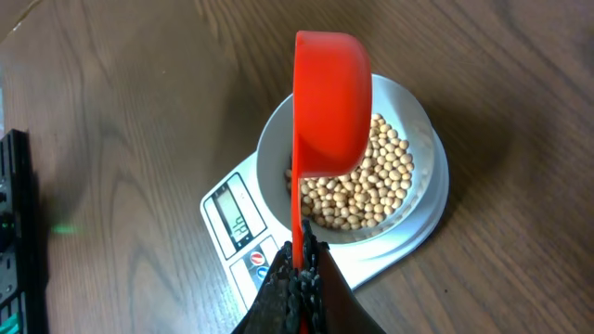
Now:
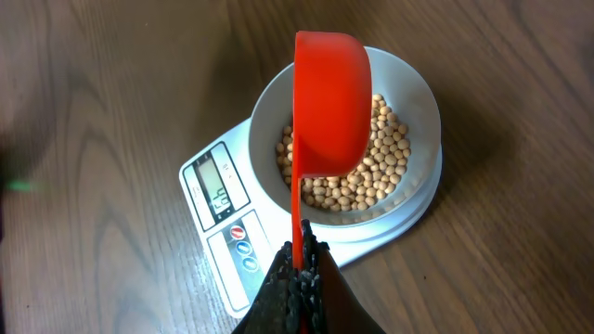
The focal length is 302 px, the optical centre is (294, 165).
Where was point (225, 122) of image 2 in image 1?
[239, 155]
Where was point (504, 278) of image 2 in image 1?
[530, 287]
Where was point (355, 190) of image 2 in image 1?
[363, 208]
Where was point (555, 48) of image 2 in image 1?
[552, 49]
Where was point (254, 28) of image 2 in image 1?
[260, 64]
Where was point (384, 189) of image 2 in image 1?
[391, 205]
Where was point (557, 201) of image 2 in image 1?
[576, 202]
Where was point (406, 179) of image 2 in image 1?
[411, 192]
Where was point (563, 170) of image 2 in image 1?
[578, 169]
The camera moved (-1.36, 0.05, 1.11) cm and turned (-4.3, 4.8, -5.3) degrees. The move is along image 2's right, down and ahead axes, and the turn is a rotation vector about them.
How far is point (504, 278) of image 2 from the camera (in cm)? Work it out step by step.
Same point in image 1: (530, 287)
Lens distortion: small
Corrected for the turn = (530, 287) rotated by (4.3, -4.8, 5.3) degrees = (476, 274)
Parallax in x = 476 - 504 = -28 px
Pixels from centre = 476 - 294 = 182 px
Depth = (focal length · move right - pixels from centre · move ahead) / parallax = (302 · (-1.36) - 182 · 1.11) / (-28) = (-410.72 - 202.02) / (-28) = -612.74 / (-28) = 21.9 cm
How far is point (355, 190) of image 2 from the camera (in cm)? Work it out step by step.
Same point in image 1: (363, 208)
Lens distortion: small
Corrected for the turn = (363, 208) rotated by (4.3, -4.8, 5.3) degrees = (333, 190)
Parallax in x = 333 - 355 = -22 px
Pixels from centre = 333 - 294 = 39 px
Depth = (focal length · move right - pixels from centre · move ahead) / parallax = (302 · (-1.36) - 39 · 1.11) / (-22) = (-410.72 - 43.29) / (-22) = -454.01 / (-22) = 20.6 cm
